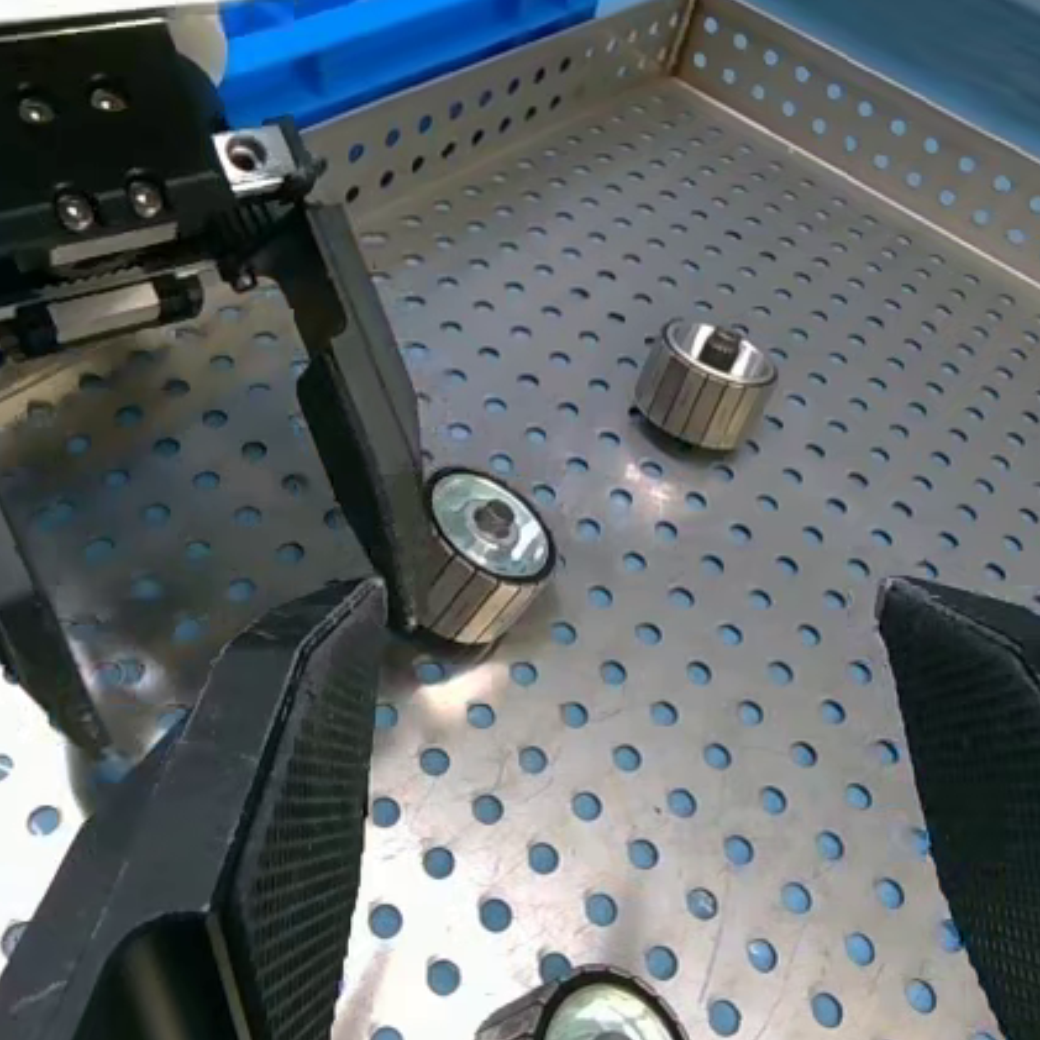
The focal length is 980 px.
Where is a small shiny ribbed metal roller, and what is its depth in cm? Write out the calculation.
Position in the image: (705, 384)
Edge pixels: (648, 357), (758, 412)
Span in the image = sqrt((758 - 648)^2 + (412 - 357)^2) = 123 px
Actual span ≈ 3.3 cm
Depth = focal length * actual span / span in the image = 980 * 3.3 / 123 = 26.3 cm
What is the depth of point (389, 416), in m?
0.178
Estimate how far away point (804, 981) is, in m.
0.188
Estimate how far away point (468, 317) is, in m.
0.292
